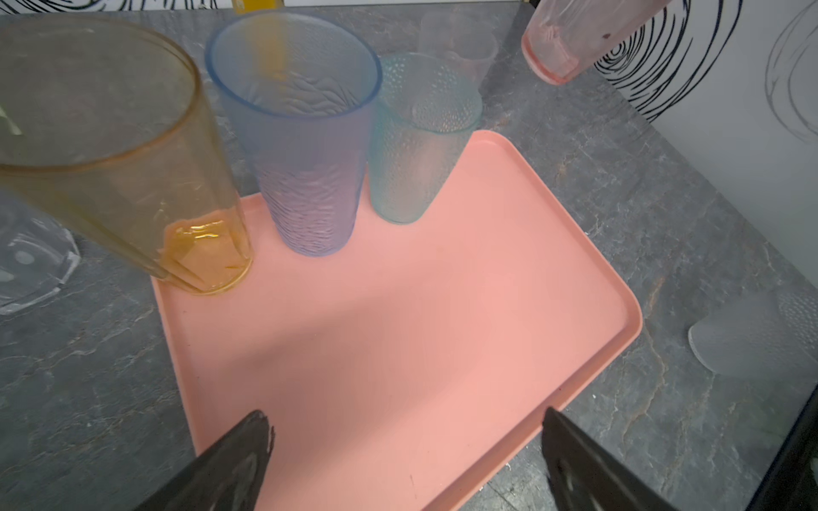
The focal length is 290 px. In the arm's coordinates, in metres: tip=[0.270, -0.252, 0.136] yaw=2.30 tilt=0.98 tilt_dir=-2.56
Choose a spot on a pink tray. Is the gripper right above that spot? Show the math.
Pink tray: pixel (404, 350)
Spot straight below the gripper: (363, 425)
Error right in the picture: about 0.030 m
Error up in the picture: about 0.050 m
Picture right, in the arm's axes = (cos(yaw), sin(yaw)) = (cos(2.30), sin(2.30)) = (-0.666, 0.746)
Picture up, in the arm's axes = (-sin(yaw), cos(yaw)) = (-0.746, -0.666)
Move = error right * picture right + error up * picture up = 0.030 * (-0.666, 0.746) + 0.050 * (-0.746, -0.666) = (-0.057, -0.011) m
Target = tip + move = (0.270, -0.252) + (-0.057, -0.011) = (0.213, -0.263) m
Length of the move = sqrt((-0.057)^2 + (-0.011)^2) = 0.058 m
Lined up (within 0.02 m)? 0.058 >= 0.02, so no
